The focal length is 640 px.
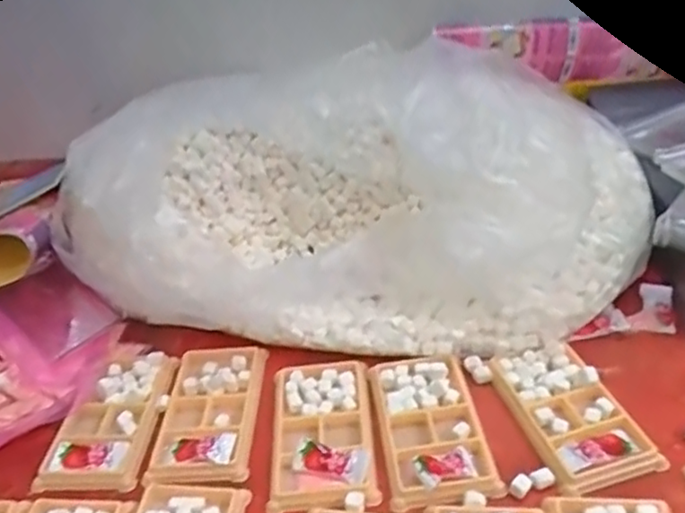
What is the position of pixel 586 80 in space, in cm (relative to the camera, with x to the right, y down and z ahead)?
(31.2, -22.5, 82.0)

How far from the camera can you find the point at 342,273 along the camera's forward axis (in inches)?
24.09

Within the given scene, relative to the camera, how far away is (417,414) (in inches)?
20.26

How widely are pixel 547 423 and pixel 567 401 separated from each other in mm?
29

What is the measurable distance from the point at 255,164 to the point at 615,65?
0.465 meters

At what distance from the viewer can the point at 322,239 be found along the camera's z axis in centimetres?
71.9

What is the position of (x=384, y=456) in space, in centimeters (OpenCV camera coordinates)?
(3.2, 15.3, 49.1)

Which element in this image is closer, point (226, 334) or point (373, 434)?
point (373, 434)

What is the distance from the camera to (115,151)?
67.3 cm

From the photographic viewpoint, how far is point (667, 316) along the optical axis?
58.3cm

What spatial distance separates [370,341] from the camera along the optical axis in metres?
0.568

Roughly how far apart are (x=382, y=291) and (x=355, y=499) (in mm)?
223

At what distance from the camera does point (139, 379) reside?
57.9 centimetres

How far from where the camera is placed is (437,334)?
575mm

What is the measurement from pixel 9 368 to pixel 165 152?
266 mm

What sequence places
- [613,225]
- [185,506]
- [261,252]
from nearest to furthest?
[185,506] < [613,225] < [261,252]

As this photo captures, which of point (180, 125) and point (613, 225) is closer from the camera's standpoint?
point (613, 225)

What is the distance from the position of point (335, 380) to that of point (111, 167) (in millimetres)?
326

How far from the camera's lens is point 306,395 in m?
0.543

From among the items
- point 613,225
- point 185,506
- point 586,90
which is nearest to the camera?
point 185,506

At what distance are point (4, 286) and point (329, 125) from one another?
38.0 cm

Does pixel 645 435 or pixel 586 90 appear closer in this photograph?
pixel 645 435

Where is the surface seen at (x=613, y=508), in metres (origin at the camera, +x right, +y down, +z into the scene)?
(0.180, 0.167, 0.427)
